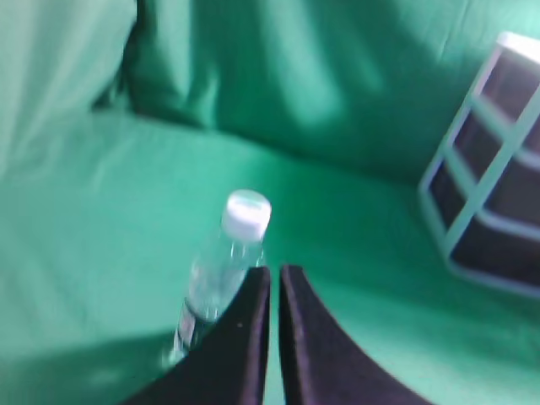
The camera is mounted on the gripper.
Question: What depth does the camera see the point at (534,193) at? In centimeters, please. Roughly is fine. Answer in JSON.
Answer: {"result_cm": 50}

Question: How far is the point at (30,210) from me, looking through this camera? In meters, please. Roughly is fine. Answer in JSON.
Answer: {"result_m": 0.48}

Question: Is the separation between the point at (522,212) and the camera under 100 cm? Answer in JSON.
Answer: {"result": true}

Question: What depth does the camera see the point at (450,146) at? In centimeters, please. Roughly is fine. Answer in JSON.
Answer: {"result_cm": 67}

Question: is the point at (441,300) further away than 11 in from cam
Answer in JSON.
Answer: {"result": true}

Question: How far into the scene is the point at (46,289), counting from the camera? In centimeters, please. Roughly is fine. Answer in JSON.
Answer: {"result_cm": 40}

